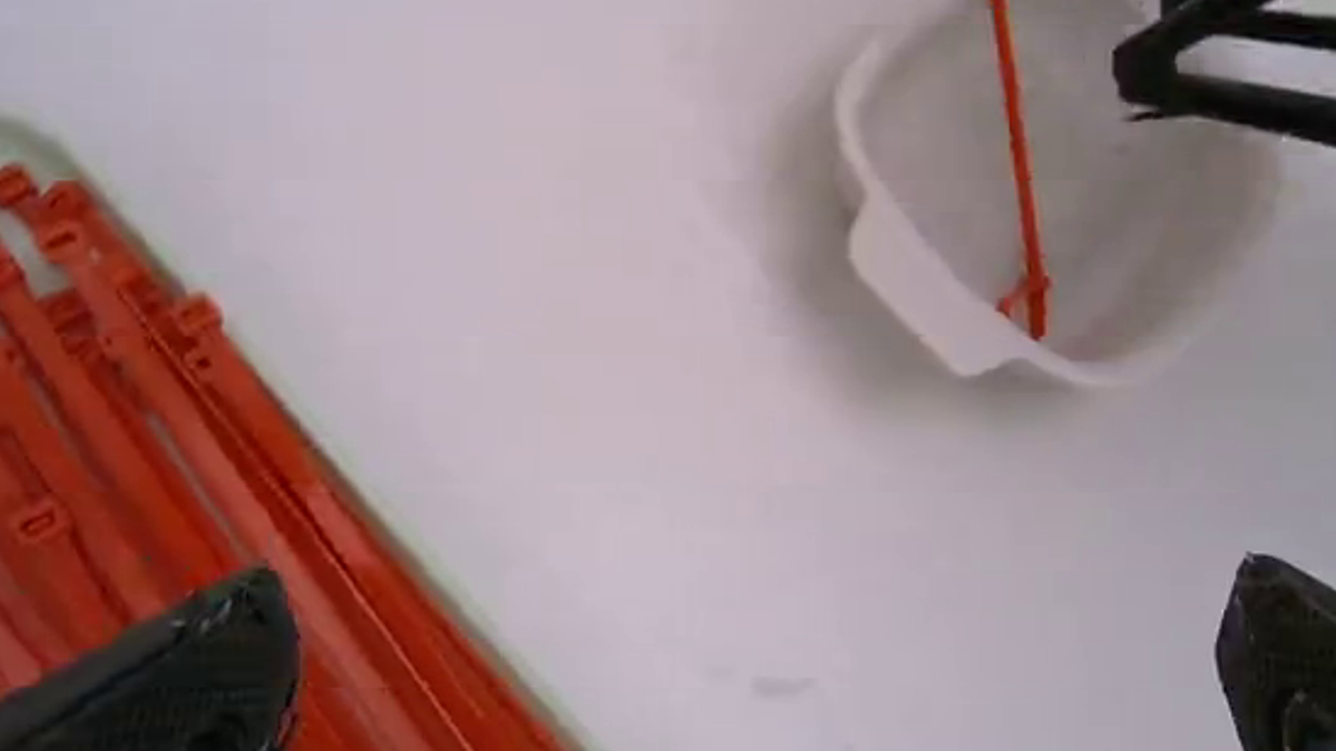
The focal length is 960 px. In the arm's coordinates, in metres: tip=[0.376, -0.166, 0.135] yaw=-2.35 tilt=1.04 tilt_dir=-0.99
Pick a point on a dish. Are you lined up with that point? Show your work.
Dish: pixel (910, 269)
Spot straight below the gripper: (539, 747)
Error right in the picture ≈ 0.088 m
Error up in the picture ≈ 0.127 m
Picture right, in the arm's axes = (cos(yaw), sin(yaw)) = (cos(-2.35), sin(-2.35)) = (-0.703, -0.711)
Picture up, in the arm's axes = (-sin(yaw), cos(yaw)) = (0.711, -0.703)
Move = error right · picture right + error up · picture up = 0.088 · (-0.703, -0.711) + 0.127 · (0.711, -0.703) = (0.028, -0.152) m
Target = tip + move = (0.376, -0.166) + (0.028, -0.152) = (0.404, -0.318) m
Length of the move = √(0.028² + (-0.152)²) = 0.155 m
Lined up (within 0.02 m)? 0.155 ≥ 0.02, so no
